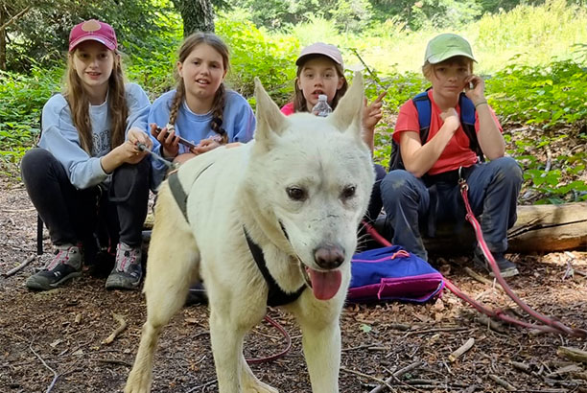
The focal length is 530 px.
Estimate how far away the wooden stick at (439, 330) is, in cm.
306.1
